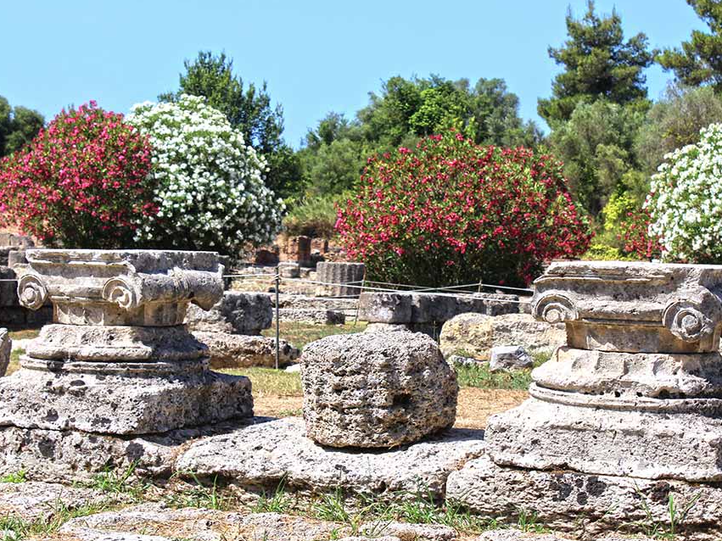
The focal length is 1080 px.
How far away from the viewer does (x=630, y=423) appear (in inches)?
181

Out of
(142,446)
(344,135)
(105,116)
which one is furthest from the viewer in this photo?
(344,135)

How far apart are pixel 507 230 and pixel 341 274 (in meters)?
3.44

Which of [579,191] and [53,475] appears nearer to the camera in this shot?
[53,475]

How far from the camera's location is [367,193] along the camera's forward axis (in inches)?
734

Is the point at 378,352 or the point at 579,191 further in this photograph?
the point at 579,191

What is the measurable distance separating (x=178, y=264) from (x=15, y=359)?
6199 mm

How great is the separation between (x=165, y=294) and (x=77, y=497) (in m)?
1.14

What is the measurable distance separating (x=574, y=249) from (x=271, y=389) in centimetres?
988

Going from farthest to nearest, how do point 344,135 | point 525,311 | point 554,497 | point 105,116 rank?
point 344,135 → point 105,116 → point 525,311 → point 554,497

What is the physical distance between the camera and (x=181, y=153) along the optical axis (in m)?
18.9

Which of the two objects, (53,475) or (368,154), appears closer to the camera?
(53,475)

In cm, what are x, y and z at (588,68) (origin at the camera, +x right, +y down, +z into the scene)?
(819, -729, 3884)

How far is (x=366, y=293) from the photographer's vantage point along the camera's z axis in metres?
14.1

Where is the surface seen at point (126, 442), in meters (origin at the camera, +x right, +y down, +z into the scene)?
(-1.20, 0.88, 5.58)

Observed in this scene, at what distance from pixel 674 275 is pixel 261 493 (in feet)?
7.32

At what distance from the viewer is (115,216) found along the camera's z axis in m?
18.1

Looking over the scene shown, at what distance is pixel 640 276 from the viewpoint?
4712 millimetres

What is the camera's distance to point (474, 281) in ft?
59.7

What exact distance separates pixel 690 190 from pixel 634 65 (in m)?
25.0

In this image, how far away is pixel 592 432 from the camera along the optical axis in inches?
184

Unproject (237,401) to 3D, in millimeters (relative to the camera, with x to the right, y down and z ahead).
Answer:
(-701, 748, 6197)

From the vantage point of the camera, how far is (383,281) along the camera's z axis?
62.6 feet
